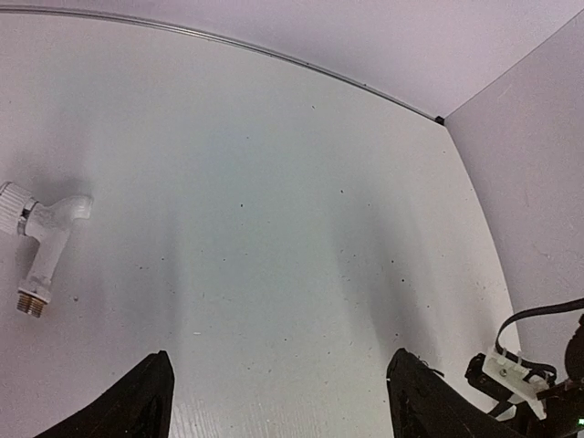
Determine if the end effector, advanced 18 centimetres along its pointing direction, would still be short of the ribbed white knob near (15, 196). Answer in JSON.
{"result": false}

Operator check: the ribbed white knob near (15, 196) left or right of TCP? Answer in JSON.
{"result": "left"}

